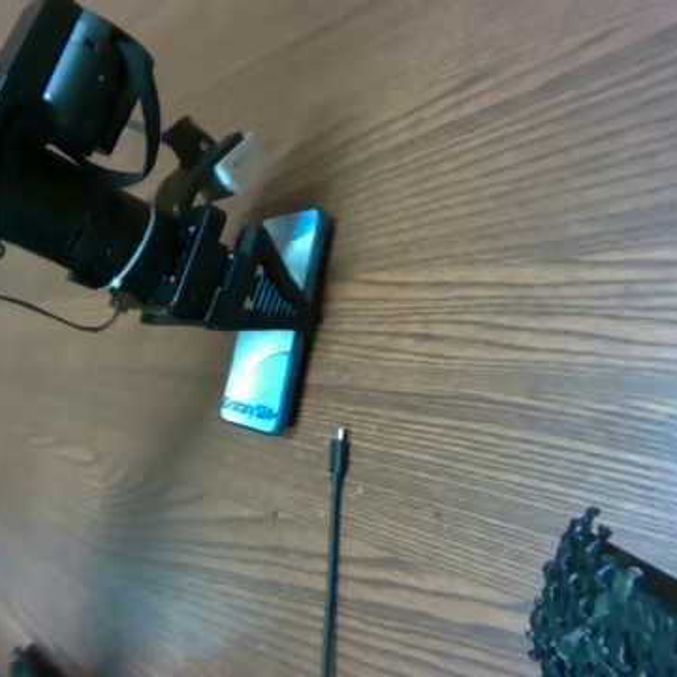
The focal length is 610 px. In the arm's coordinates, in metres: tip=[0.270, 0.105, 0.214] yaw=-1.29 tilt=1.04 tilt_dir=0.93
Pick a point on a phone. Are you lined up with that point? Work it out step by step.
Phone: pixel (264, 392)
Going straight down, the gripper lands at: (659, 550)
Offset right in the image ≈ -0.211 m
Offset up in the image ≈ 0.098 m
Image right, in the arm's axes = (cos(yaw), sin(yaw)) = (cos(-1.29), sin(-1.29)) = (0.277, -0.961)
Image up, in the arm's axes = (-sin(yaw), cos(yaw)) = (0.961, 0.277)
Move = offset right × image right + offset up × image up = -0.211 × (0.277, -0.961) + 0.098 × (0.961, 0.277) = (0.036, 0.230) m
New position = tip + move = (0.270, 0.105) + (0.036, 0.230) = (0.306, 0.335) m
Length of the move = √(0.036² + 0.230²) = 0.233 m
Lined up (within 0.02 m)? 0.233 ≥ 0.02, so no
